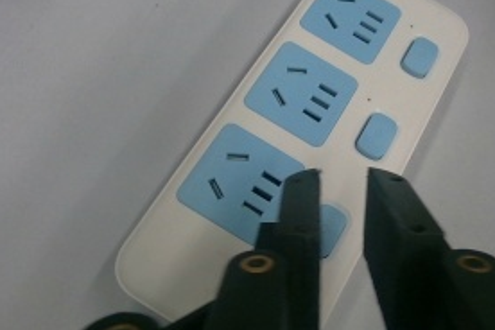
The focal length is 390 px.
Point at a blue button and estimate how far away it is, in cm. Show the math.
Location: (418, 60)
Edges: (407, 51), (432, 63)
Span in pixels = √((432 - 407)² + (63 - 51)²) = 28 px
Real span ≈ 1.2 cm
Depth = focal length × real span / span in pixels = 390 × 1.2 / 28 = 16.7 cm
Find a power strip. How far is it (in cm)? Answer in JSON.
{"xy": [329, 108], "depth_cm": 15.0}
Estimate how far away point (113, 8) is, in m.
0.182
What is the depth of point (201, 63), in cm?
18.0
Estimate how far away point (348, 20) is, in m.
0.162
